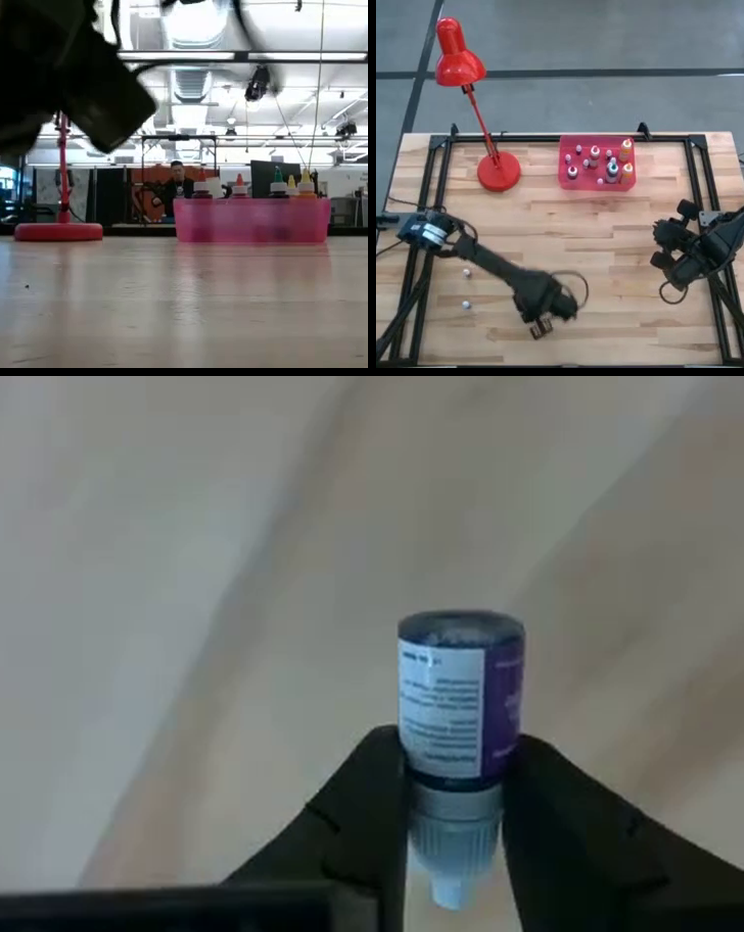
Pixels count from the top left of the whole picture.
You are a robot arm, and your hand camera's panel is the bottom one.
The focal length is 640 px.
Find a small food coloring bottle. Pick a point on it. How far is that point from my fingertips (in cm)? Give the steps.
Where the fingertips would meet: pixel (462, 760), depth ≈ 11.0 cm
Small food coloring bottle: pixel (457, 704), depth ≈ 8.7 cm
Ahead = object depth − fingertip depth = 8.7 − 11.0 = -2.3 cm
Right of the fingertips ≈ -0.3 cm
Down from the fingertips ≈ -1.1 cm
Straight-line distance = √(ahead² + right² + down²) = √((-2.3)² + (-0.3)² + (-1.1)²) = 2.6 cm
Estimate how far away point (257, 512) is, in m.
0.106
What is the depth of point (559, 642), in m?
0.126
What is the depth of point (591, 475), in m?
0.104
